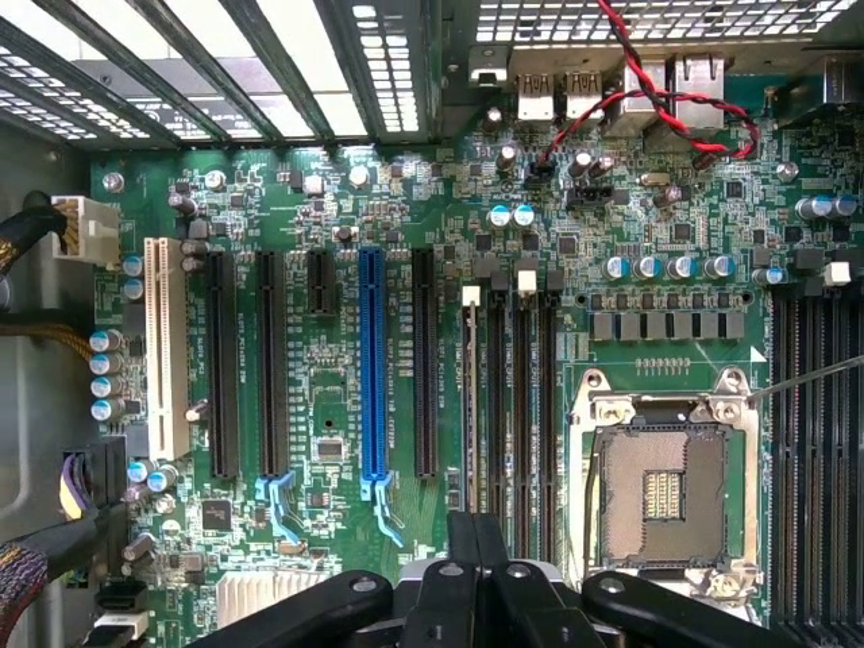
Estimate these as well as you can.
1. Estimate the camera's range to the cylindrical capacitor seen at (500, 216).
about 0.206 m
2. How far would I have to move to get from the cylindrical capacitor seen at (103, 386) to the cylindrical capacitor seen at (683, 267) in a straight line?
about 0.232 m
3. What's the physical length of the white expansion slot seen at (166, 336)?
about 0.085 m
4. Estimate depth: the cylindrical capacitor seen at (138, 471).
about 0.210 m
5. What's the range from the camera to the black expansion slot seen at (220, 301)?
about 0.208 m
